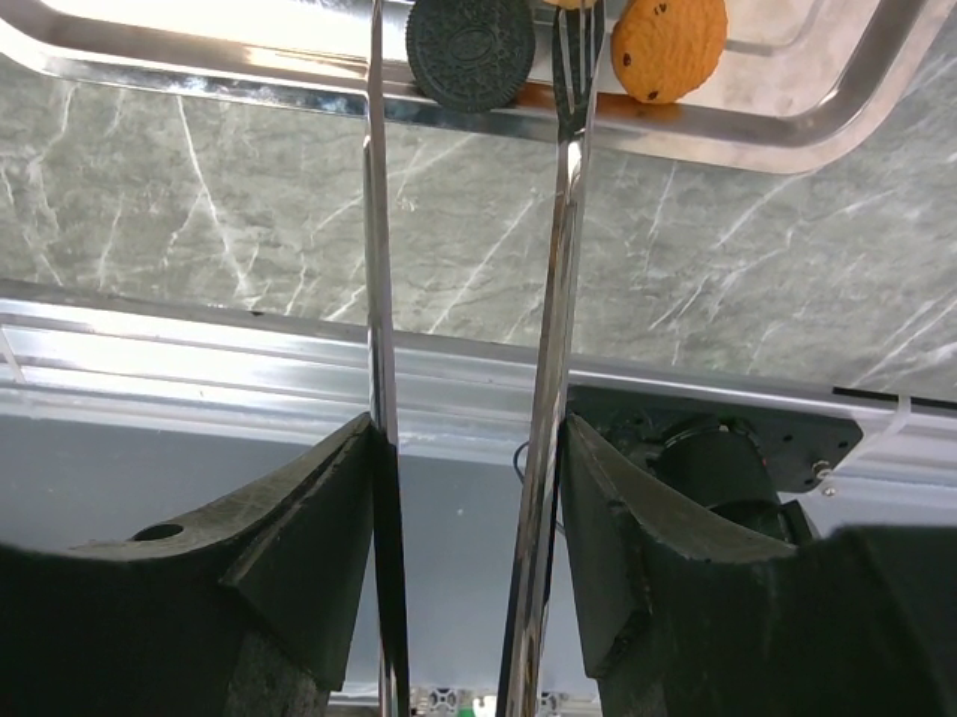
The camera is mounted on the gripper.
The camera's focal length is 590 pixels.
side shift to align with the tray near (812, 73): right: 13.2 centimeters
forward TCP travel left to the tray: 15.4 centimeters
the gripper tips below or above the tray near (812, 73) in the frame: below
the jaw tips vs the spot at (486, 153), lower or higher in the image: lower
